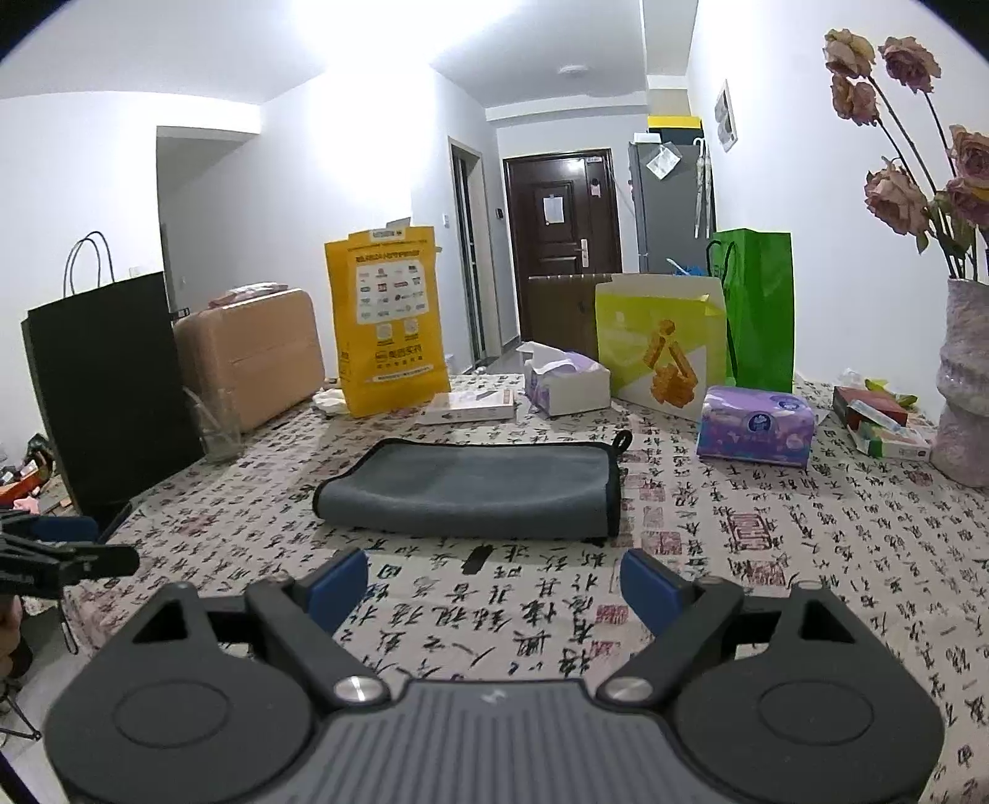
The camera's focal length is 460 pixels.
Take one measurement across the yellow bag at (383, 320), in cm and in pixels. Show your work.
Physical span ~ 18.1 cm
Edges: (334, 326), (439, 314)
Apparent span = sqrt((439 - 334)**2 + (326 - 314)**2) = 106 px
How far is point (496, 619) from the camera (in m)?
0.311
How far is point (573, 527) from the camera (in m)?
0.382
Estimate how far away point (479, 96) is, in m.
3.551
